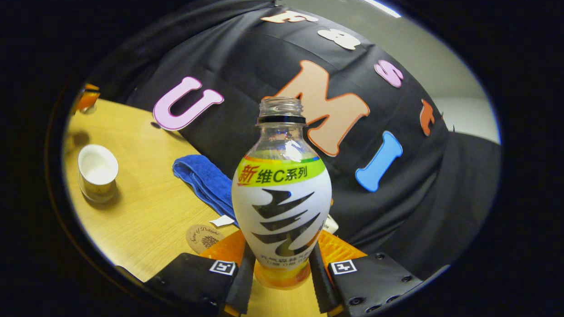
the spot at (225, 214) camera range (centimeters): 31.7
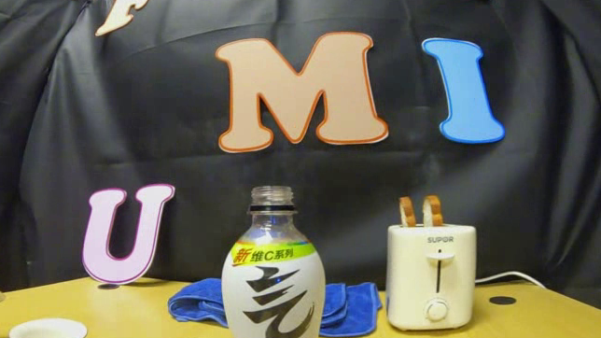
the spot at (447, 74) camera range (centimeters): 68.7
